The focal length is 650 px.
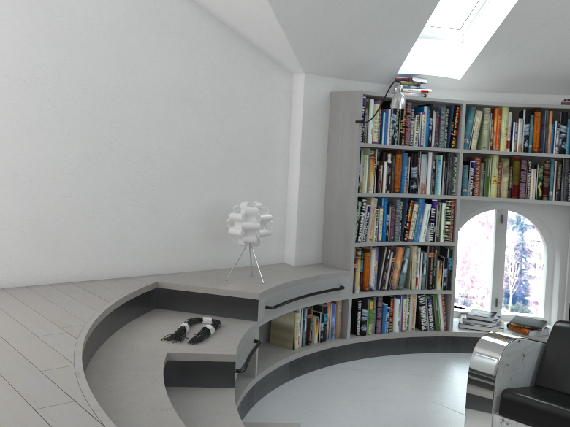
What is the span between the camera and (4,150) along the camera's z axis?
3.73m

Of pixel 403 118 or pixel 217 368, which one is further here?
pixel 403 118

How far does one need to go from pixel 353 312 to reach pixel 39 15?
10.0 feet

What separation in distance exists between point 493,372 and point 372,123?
7.32 ft

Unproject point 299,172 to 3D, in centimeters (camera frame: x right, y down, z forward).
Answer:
(12, -31, 494)

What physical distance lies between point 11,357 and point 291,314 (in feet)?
7.52

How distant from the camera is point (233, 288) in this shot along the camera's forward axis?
13.4 feet

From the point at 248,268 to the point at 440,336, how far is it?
5.58 ft

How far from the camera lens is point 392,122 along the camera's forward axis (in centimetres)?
499

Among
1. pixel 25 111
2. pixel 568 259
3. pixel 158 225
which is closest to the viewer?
pixel 25 111

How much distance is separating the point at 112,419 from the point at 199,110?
246 centimetres

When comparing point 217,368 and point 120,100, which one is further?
point 120,100

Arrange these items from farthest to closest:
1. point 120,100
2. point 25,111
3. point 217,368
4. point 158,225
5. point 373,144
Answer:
1. point 373,144
2. point 158,225
3. point 120,100
4. point 25,111
5. point 217,368

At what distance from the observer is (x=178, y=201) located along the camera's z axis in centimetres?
446

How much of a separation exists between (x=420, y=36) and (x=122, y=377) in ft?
11.9

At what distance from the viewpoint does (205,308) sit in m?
4.11

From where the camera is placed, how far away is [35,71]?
3.78 meters

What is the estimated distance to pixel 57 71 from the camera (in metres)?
3.85

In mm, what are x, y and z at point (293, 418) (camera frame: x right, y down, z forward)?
(51, 1202, 3892)

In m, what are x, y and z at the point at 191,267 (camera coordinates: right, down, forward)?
(-0.65, 0.37, 4.58)

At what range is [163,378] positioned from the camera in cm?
298

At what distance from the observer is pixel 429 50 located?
5.23 m

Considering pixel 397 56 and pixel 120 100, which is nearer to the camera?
pixel 120 100
